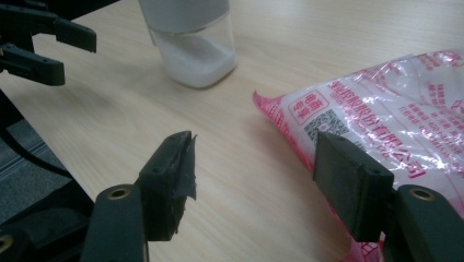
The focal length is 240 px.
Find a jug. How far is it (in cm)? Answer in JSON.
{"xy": [192, 42], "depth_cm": 23.4}
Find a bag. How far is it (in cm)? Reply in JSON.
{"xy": [383, 119], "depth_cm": 13.3}
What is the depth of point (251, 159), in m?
0.193
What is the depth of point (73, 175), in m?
0.209
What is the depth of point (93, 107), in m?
0.277
